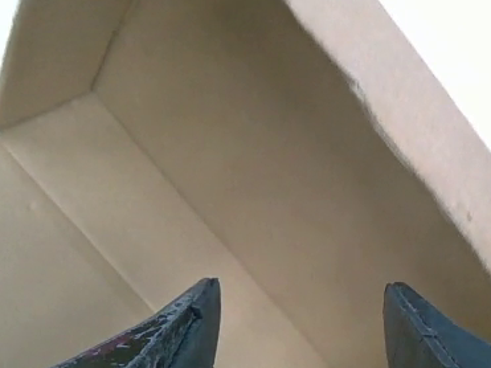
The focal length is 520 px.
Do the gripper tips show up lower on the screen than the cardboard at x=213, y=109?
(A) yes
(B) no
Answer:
(A) yes
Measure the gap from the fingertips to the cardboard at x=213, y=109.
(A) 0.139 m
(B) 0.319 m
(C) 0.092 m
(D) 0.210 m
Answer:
(A) 0.139 m
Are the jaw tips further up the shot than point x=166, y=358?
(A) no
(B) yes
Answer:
(B) yes
